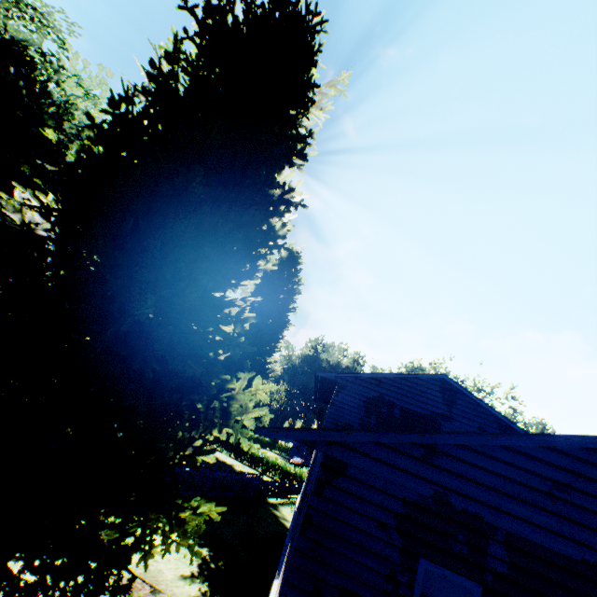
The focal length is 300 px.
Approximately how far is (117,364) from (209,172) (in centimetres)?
398

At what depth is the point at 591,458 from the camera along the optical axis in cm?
576

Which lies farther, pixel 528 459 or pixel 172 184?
pixel 528 459

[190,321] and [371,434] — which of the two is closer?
[190,321]

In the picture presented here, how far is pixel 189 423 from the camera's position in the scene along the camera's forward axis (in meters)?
5.43

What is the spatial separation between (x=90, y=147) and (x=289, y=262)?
3165 cm

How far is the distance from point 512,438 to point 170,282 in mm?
7073

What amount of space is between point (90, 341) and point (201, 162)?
12.3 feet

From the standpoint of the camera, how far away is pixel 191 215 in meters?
5.62

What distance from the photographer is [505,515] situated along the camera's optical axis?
5426 millimetres

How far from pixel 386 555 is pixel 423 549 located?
0.65 m

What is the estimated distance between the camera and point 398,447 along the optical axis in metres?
5.98

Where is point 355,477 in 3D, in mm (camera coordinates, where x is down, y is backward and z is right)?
(3462, -5785, 1112)

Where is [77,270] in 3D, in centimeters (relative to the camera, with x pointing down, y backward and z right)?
(-38, -412, -304)

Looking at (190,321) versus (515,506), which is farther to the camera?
(515,506)

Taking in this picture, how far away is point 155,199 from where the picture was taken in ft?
17.6

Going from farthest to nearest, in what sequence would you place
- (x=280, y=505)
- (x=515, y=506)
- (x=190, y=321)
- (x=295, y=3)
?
1. (x=280, y=505)
2. (x=295, y=3)
3. (x=515, y=506)
4. (x=190, y=321)

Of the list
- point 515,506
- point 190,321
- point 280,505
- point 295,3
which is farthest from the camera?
point 280,505

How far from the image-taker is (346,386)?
16.2 meters

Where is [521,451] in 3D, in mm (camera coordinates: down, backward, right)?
(3010, -5855, 4382)

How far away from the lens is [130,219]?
485 centimetres

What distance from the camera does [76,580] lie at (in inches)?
169

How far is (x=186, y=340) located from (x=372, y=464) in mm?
4313
